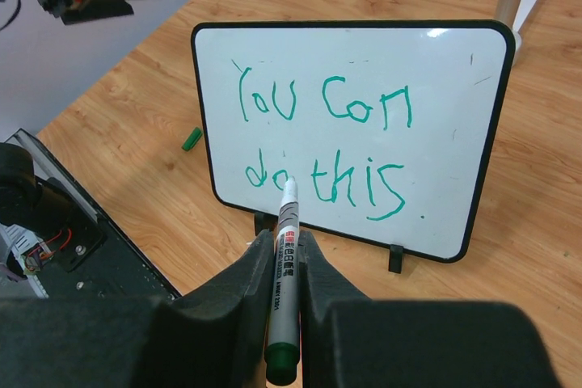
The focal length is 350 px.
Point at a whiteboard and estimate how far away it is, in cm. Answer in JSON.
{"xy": [353, 105], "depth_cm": 30.7}
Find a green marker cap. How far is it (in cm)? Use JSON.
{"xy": [282, 355], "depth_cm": 8.8}
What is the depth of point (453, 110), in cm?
27.1
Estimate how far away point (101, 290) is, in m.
0.452
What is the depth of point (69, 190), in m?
0.567
